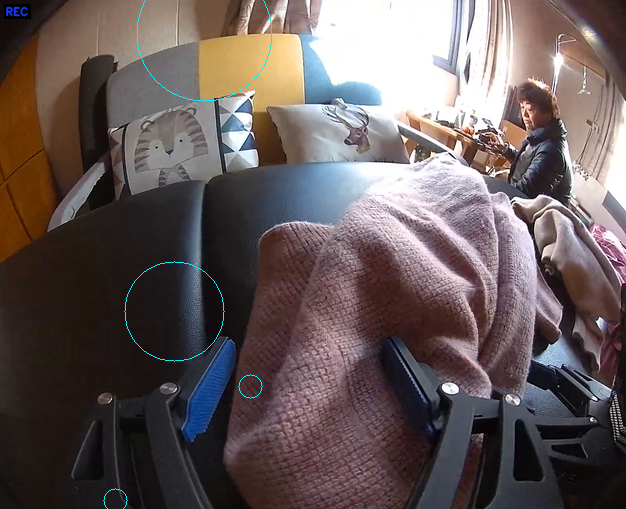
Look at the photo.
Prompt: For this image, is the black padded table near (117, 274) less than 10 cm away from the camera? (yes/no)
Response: no

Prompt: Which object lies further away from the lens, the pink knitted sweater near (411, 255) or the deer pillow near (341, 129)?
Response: the deer pillow

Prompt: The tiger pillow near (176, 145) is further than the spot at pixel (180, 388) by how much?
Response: 50.5 cm

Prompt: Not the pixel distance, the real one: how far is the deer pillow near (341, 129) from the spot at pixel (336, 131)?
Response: 1.7 cm

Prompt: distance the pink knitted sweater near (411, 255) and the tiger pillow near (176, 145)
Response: 74.3 cm

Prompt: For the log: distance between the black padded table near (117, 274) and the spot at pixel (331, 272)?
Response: 24.7 cm

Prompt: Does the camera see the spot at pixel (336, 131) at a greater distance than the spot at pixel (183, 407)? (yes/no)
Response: yes

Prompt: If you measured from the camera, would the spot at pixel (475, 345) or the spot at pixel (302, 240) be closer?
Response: the spot at pixel (475, 345)

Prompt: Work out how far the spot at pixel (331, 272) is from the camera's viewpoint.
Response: 13.3 cm

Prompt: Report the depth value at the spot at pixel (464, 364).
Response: 9.7 cm

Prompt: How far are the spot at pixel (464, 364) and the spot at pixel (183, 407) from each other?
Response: 12.5 cm

